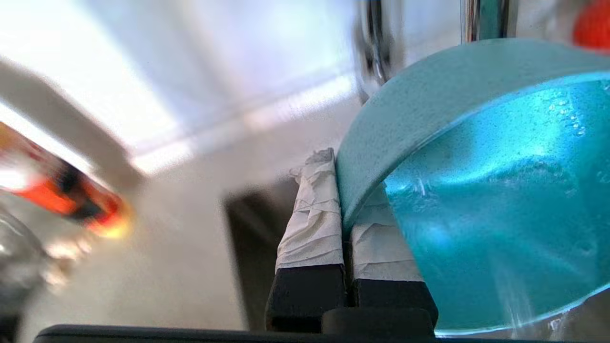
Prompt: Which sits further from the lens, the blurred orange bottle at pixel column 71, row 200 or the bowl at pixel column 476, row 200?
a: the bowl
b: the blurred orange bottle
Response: b: the blurred orange bottle

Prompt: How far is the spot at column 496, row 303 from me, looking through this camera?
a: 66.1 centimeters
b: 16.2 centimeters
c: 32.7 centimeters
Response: b: 16.2 centimeters

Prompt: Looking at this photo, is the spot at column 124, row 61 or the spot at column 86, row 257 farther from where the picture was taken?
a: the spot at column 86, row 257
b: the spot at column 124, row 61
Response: a: the spot at column 86, row 257

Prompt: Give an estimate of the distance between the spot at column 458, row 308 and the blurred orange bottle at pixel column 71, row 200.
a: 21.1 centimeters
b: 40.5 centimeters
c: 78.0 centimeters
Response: b: 40.5 centimeters

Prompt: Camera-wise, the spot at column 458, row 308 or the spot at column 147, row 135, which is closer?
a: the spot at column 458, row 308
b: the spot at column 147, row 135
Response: a: the spot at column 458, row 308

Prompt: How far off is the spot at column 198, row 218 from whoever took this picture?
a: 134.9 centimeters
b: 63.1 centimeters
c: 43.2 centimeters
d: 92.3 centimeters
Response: c: 43.2 centimeters

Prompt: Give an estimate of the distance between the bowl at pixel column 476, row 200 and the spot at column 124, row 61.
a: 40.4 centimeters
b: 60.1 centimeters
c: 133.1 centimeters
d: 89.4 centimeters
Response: a: 40.4 centimeters

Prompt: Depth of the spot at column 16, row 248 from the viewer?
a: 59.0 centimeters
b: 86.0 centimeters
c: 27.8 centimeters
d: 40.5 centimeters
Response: d: 40.5 centimeters

